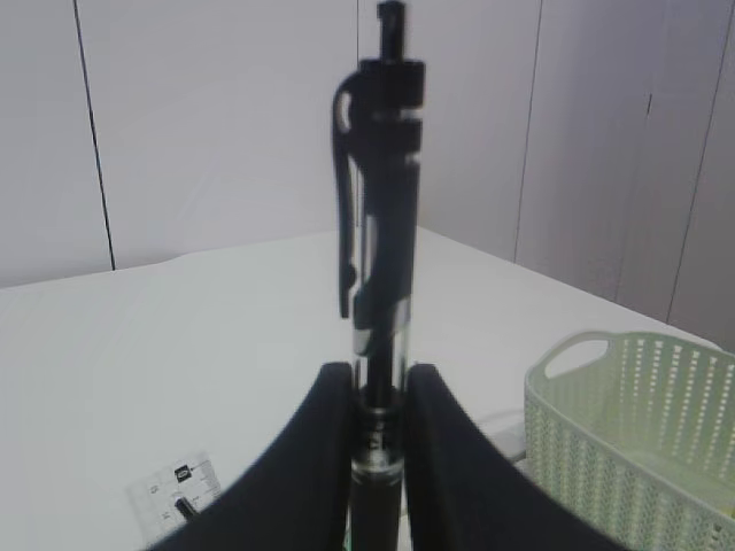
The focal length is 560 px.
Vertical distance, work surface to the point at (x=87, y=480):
0mm.
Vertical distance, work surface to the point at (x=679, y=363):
75mm.
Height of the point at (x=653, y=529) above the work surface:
66mm.
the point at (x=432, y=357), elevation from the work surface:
0mm.
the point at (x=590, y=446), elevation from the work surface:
88mm.
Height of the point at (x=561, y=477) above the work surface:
54mm.
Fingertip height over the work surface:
204mm.
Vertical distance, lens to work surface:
273mm.
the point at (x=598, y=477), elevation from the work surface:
73mm.
